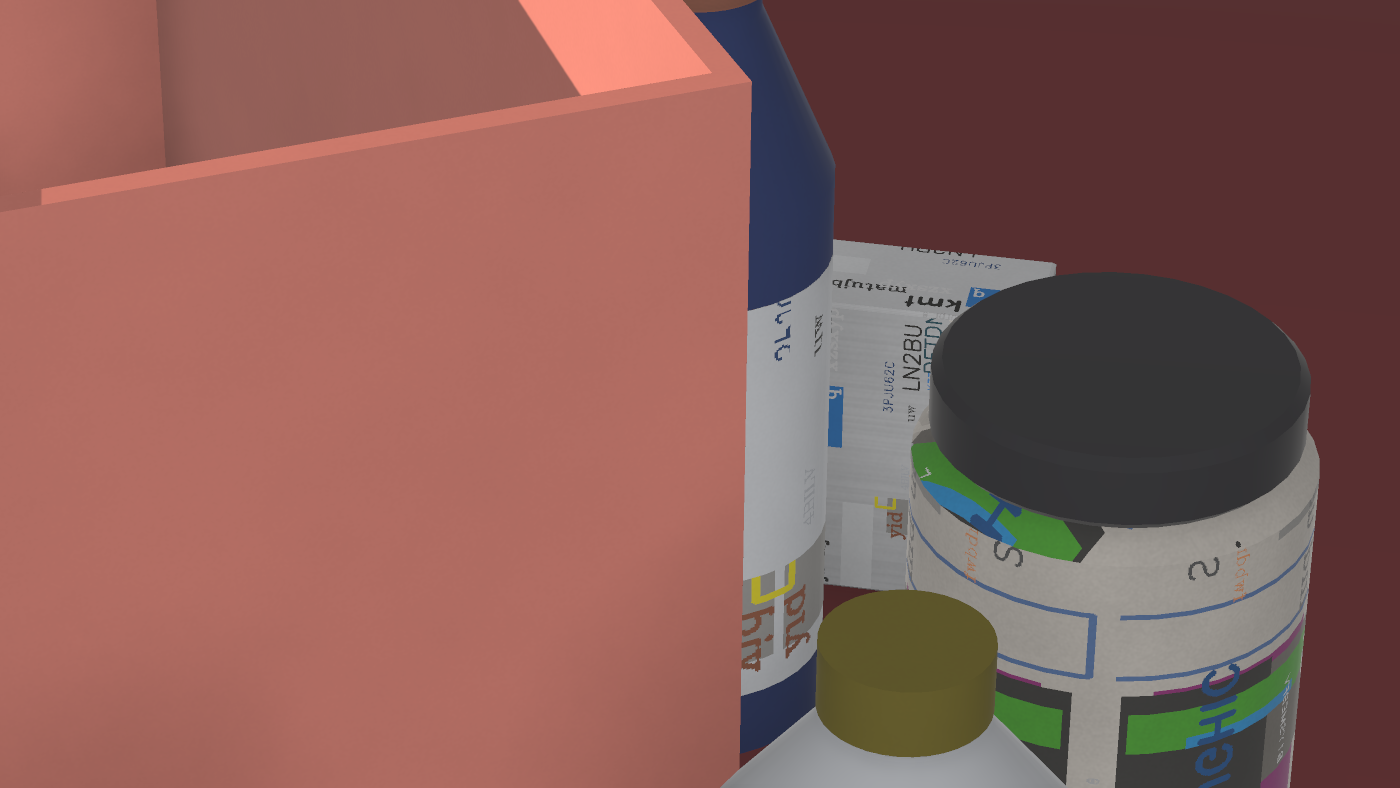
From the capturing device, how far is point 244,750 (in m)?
0.787

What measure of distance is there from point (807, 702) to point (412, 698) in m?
0.198

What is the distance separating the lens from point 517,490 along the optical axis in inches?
30.76

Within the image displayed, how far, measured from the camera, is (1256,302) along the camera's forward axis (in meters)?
1.132

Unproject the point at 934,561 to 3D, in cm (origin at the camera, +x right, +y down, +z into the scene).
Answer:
(4.3, 3.1, 85.4)

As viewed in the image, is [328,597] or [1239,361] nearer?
[328,597]

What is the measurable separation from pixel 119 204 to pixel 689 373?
0.110 m

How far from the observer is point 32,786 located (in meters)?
0.775

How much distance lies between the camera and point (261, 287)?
74.2 cm

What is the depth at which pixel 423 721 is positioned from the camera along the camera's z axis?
79.9 centimetres

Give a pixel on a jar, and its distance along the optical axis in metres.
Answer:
[1125,523], 0.828 metres

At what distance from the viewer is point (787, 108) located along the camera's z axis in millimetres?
908

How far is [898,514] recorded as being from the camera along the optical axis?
3.315 feet

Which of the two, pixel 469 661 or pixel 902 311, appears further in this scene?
pixel 902 311

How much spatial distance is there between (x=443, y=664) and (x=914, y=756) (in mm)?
88

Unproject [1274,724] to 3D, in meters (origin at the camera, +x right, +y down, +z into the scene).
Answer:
(0.108, 0.062, 0.867)

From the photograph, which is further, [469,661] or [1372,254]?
[1372,254]

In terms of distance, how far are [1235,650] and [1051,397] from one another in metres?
0.058
